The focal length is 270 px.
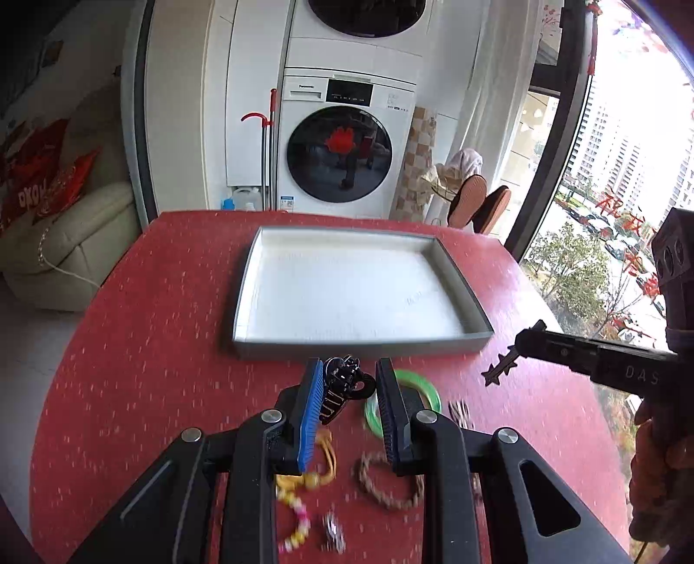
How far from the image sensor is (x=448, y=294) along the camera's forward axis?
377 millimetres

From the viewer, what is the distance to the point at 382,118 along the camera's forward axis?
1.018 meters

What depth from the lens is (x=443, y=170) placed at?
39.91 inches

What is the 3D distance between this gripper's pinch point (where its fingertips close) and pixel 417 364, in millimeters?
176

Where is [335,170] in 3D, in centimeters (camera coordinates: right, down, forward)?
(-7.0, -60.1, 117.2)

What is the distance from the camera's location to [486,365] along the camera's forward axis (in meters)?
0.294

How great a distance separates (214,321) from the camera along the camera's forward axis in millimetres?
285

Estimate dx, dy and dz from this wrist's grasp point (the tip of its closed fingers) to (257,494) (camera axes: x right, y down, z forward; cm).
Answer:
(-2.1, 1.1, -8.4)

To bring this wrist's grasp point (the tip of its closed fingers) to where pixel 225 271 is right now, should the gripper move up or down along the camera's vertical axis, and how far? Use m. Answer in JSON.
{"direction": "up", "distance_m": 0.070}

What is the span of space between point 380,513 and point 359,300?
24.7 centimetres

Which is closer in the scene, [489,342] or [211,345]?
[211,345]

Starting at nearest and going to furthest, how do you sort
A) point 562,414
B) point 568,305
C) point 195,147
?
point 562,414
point 195,147
point 568,305

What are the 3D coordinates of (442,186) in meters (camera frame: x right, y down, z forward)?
(0.383, -0.459, 1.002)

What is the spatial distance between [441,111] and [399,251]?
115.4 cm

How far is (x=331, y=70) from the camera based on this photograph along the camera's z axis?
835mm

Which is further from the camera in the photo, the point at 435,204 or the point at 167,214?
the point at 435,204

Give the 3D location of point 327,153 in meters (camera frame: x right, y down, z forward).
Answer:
(-0.106, -0.661, 1.111)

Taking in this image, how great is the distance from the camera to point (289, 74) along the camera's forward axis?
2.714 feet

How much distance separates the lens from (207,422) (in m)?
0.201

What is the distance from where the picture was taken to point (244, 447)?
0.204 ft

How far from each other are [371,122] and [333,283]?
1.028 m

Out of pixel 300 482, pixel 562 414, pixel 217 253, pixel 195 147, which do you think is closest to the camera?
pixel 300 482

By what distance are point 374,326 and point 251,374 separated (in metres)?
0.149

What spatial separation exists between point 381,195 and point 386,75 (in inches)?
24.73

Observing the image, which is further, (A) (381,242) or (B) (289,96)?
(B) (289,96)

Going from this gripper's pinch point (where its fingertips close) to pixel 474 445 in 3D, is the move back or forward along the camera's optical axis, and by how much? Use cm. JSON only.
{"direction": "back", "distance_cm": 6.4}

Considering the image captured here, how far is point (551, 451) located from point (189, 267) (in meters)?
0.544
